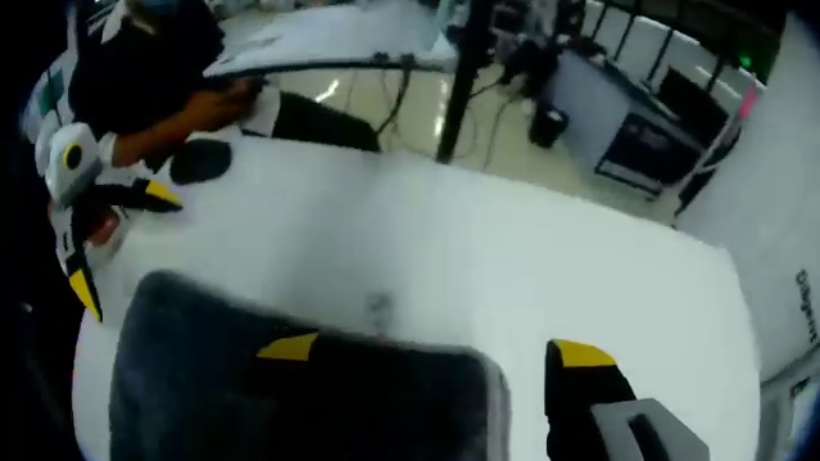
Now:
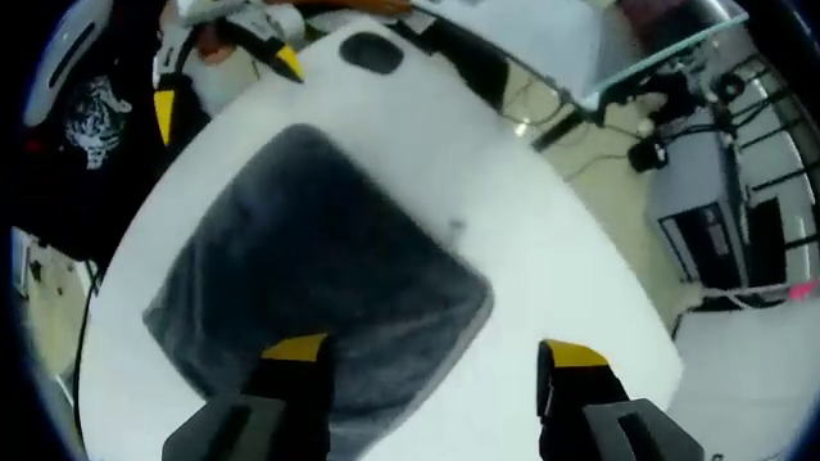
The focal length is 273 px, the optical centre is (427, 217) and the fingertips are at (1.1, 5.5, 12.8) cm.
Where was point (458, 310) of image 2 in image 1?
[461, 416]
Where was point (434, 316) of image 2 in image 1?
[432, 446]
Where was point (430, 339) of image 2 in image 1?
out of view
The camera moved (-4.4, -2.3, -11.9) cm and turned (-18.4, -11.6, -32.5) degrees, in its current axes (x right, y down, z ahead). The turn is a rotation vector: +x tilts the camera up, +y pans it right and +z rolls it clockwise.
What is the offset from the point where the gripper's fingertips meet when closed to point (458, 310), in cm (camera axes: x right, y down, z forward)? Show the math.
In image 1: (461, 416)
Lens distortion: too large to triangulate
Estimated depth ≈ 31.2 cm
Right of the camera ≈ 3.7 cm
Down from the camera ≈ 11.1 cm
From the fingertips = (right, down, depth) - fingertips = (3.7, 11.1, 31.2) - (1.1, 5.5, 12.8) = (2.6, 5.6, 18.4) cm
Between the fingers? no
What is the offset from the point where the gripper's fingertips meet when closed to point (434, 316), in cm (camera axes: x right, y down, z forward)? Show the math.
In image 1: (432, 446)
Lens distortion: too large to triangulate
Estimated depth ≈ 30.3 cm
Right of the camera ≈ 0.8 cm
Down from the camera ≈ 11.5 cm
From the fingertips = (right, down, depth) - fingertips = (0.8, 11.5, 30.3) - (1.1, 5.5, 12.8) = (-0.3, 6.0, 17.5) cm
Between the fingers? no
